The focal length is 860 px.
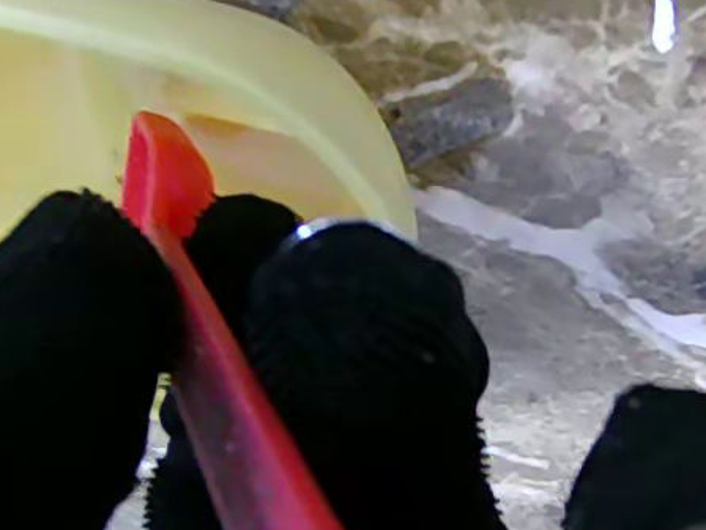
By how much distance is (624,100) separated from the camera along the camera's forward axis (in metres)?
0.137

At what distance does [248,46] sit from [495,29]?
0.134 ft

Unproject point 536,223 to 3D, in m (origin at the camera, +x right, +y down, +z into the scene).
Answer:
(0.035, -0.008, 0.161)

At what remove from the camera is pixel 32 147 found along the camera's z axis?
0.153 meters

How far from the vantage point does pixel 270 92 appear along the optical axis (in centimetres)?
11.0

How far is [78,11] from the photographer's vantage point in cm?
10.9

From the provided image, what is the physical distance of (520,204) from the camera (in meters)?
0.159

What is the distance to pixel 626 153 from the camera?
5.68 inches

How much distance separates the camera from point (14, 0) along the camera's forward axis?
0.358 ft

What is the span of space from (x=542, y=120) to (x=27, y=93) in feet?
0.275

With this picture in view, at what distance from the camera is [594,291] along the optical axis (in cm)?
17.0

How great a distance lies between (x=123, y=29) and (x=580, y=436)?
0.491ft

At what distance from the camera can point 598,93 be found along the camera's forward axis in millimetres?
138

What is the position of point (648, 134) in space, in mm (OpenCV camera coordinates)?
(48, -21, 140)

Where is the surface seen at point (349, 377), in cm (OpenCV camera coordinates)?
(0.0, 1.0, 7.7)

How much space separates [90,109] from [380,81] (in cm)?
4.9

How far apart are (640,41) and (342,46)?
4.7 cm
